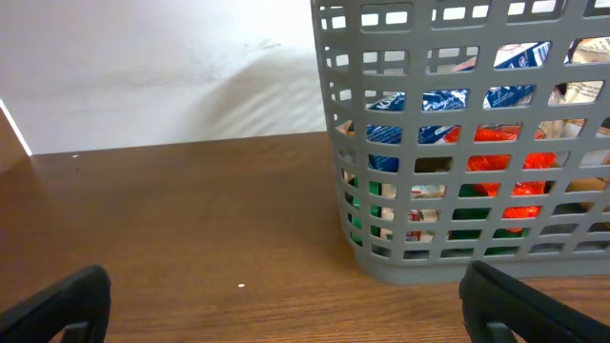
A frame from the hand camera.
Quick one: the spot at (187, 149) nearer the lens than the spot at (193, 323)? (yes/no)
No.
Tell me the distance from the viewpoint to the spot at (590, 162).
200 mm.
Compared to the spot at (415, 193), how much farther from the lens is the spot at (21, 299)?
91 mm.
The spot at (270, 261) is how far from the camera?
334 mm.
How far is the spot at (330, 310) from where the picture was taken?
278 mm.
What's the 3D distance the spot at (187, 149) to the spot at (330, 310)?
439 mm.
